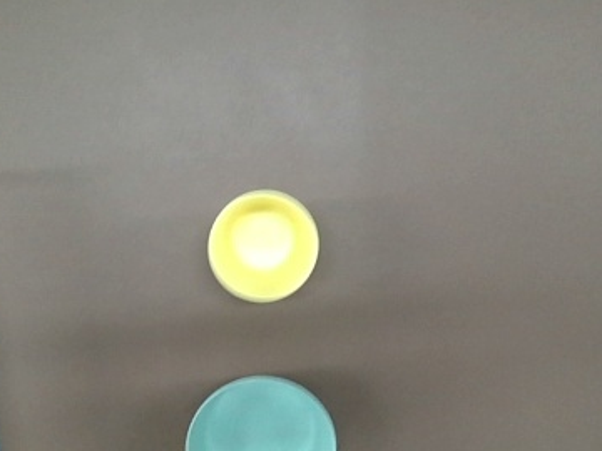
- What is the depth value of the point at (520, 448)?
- around 556 mm
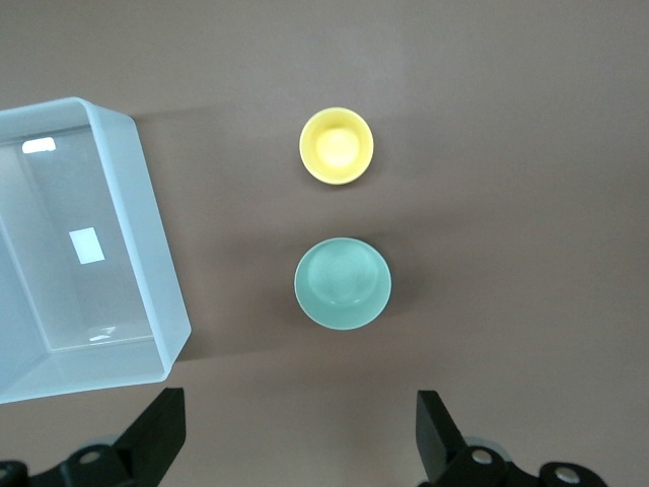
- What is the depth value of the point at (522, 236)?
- around 508 mm
